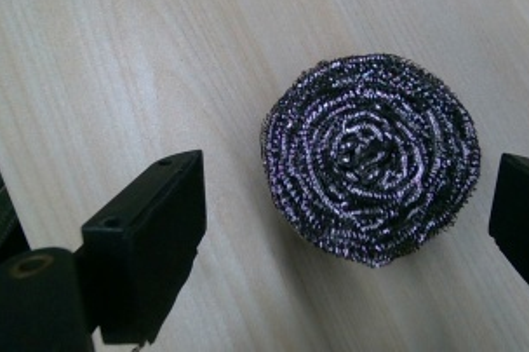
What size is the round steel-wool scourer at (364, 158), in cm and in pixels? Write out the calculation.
Real size ≈ 5.6 cm
Endpoints: (289, 222), (446, 89)
Size in pixels = √((446 − 289)² + (222 − 89)²) = 206 px
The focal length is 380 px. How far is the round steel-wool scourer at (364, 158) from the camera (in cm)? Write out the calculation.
Depth = focal length × real size / size in pixels = 380 × 5.6 / 206 = 10.3 cm
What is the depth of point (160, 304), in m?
0.073
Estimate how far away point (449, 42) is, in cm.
13.8
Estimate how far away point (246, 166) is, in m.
0.136
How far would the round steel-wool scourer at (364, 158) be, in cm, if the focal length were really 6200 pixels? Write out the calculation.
Depth = focal length × real size / size in pixels = 6200 × 5.6 / 206 = 168.5 cm
